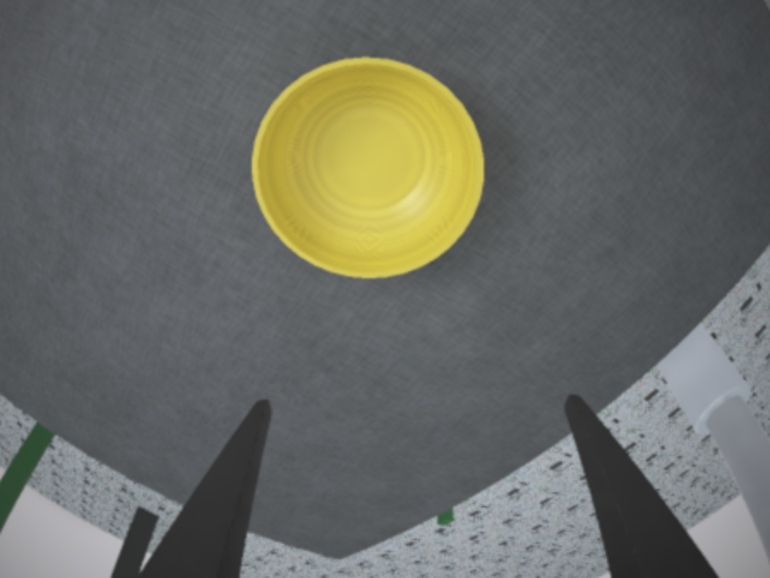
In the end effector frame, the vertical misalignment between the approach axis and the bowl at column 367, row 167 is 1.0 cm up.
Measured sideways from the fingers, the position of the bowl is 2.0 cm to the left.
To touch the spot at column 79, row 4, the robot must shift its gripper 21.7 cm to the left, 13.9 cm up and 17.8 cm forward.
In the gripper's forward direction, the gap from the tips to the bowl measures 16.9 cm.
